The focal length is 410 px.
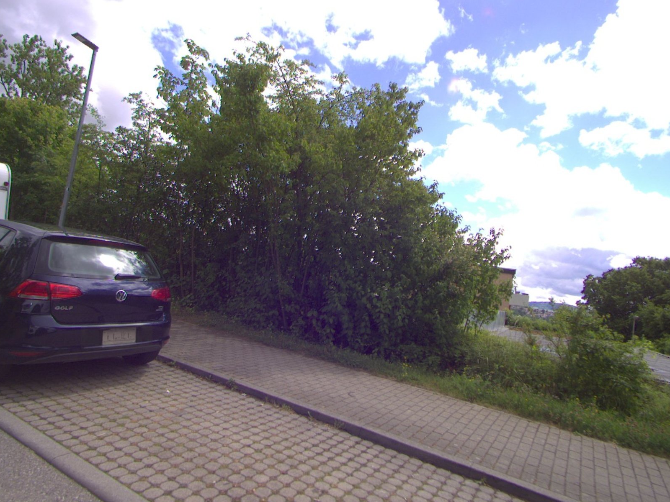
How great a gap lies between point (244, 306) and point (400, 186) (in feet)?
12.7

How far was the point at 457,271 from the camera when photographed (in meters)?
6.99

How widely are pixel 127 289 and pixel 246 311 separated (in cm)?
391

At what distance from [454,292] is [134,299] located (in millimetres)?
4604

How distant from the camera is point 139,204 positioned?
36.5 feet

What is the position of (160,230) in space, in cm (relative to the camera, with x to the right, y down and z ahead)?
(-418, -47, 1006)

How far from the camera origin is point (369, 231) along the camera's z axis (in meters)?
7.07

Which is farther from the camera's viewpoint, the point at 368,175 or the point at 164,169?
the point at 164,169

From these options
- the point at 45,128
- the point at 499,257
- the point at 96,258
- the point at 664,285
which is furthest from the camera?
the point at 664,285

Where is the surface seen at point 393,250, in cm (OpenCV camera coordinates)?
(111, -1, 777)

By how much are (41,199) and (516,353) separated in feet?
47.6

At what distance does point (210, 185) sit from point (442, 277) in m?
6.82

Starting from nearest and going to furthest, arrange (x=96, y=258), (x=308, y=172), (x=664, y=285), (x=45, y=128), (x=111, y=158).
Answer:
(x=96, y=258), (x=308, y=172), (x=111, y=158), (x=45, y=128), (x=664, y=285)

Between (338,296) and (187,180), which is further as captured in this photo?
(187,180)

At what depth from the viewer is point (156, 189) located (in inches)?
388

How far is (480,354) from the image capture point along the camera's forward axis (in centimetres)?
647

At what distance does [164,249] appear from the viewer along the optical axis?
1005 centimetres

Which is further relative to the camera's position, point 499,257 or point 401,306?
point 499,257

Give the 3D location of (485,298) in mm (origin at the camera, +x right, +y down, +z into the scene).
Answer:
(2688, 827, 7307)

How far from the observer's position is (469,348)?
6.60 meters

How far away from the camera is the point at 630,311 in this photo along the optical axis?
4502cm

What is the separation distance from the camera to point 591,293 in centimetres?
4860

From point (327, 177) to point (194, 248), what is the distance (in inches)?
153
